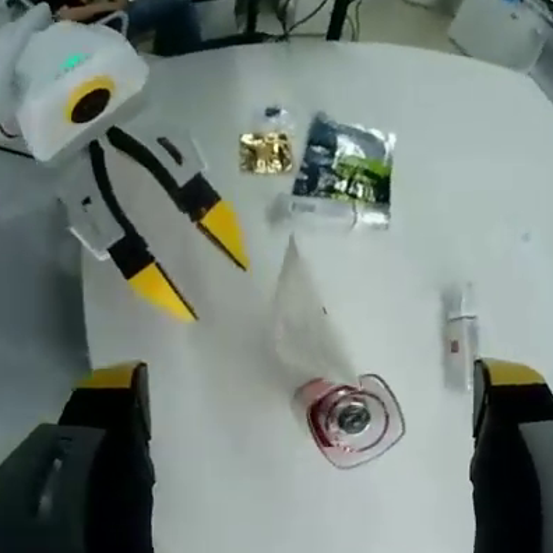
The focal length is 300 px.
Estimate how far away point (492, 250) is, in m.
0.355
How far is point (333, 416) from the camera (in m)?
0.112
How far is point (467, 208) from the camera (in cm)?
37.7
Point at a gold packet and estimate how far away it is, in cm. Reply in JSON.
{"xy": [266, 151], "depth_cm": 35.7}
